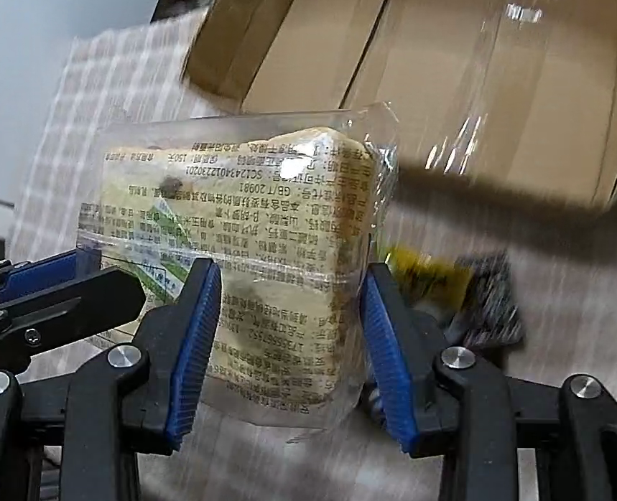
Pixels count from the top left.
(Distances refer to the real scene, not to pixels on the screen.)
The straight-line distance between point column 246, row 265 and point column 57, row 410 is 0.07 m.
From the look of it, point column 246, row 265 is 0.13 m from the camera.
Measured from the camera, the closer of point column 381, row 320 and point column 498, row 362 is point column 381, row 320.
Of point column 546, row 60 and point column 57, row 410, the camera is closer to point column 57, row 410.
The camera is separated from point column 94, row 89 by 0.41 m.
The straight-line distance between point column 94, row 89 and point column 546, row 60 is 0.43 m.
